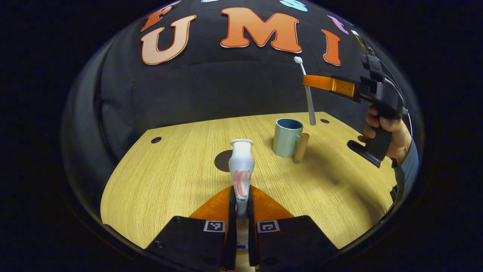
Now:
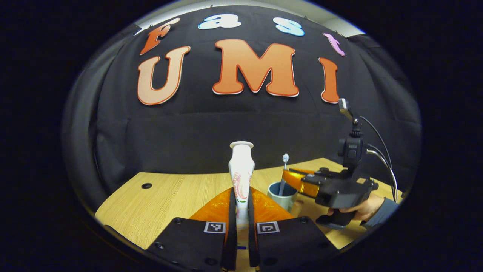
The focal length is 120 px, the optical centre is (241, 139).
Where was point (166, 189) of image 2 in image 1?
[177, 137]
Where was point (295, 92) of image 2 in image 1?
[298, 49]
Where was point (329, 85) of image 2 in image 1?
[332, 50]
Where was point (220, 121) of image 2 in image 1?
[227, 70]
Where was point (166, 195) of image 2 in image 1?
[178, 142]
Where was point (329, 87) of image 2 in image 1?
[331, 51]
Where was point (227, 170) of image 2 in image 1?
[234, 116]
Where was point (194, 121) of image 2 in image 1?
[203, 71]
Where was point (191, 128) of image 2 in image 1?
[199, 78]
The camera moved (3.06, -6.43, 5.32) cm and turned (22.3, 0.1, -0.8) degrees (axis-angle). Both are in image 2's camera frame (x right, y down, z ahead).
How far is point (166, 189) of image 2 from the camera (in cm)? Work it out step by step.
In image 1: (177, 137)
Lens distortion: too large to triangulate
Estimated depth ≈ 39.6 cm
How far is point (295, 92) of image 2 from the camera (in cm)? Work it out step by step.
In image 1: (298, 49)
Lens distortion: too large to triangulate
Estimated depth ≈ 49.8 cm
